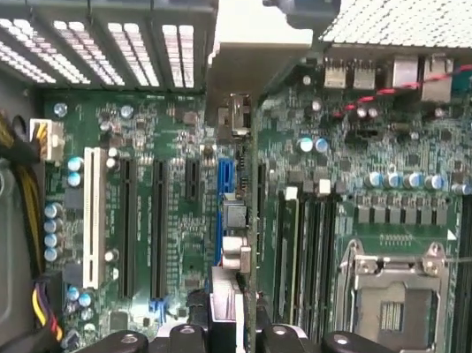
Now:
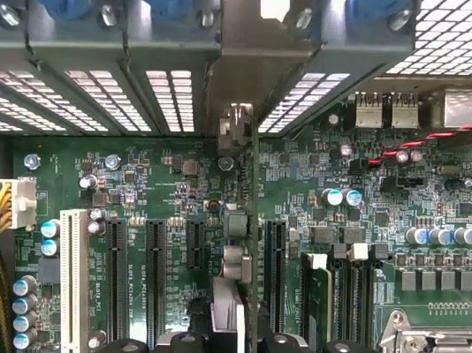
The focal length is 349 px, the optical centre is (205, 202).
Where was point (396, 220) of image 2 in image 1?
[357, 166]
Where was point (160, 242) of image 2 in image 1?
[164, 178]
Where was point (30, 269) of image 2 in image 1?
[57, 198]
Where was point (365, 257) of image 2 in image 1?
[328, 191]
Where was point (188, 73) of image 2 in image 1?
[192, 29]
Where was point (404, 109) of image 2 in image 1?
[363, 74]
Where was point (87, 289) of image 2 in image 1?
[104, 214]
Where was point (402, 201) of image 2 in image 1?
[362, 151]
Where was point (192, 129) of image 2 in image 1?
[192, 85]
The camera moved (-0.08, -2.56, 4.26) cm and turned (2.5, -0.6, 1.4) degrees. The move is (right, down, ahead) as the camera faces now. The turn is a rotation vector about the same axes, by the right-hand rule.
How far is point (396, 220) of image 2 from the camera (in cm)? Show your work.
Match in image 1: (357, 166)
Lens distortion: small
Without the rotation = (357, 166) rotated by (-2.5, 0.6, -1.4) degrees = (360, 177)
Shift in y = 177 − 220 = -43 px
Pixels from centre = 177 − 202 = -25 px
Depth = (focal length × move down − pixels from centre × move ahead) / shift = (349 × (-2.56) − (-25) × 4.26) / (-43) = (-893.44 − (-106.5)) / (-43) = -786.94 / (-43) = 18.3 cm
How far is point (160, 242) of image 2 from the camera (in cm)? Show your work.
Match in image 1: (164, 178)
Lens distortion: small
Without the rotation = (164, 178) rotated by (-2.5, 0.6, -1.4) degrees = (167, 194)
Shift in y = 194 − 242 = -48 px
Pixels from centre = 194 − 202 = -8 px
Depth = (focal length × move down − pixels from centre × move ahead) / shift = (349 × (-2.56) − (-8) × 4.26) / (-48) = (-893.44 − (-34.08)) / (-48) = -859.36 / (-48) = 17.9 cm
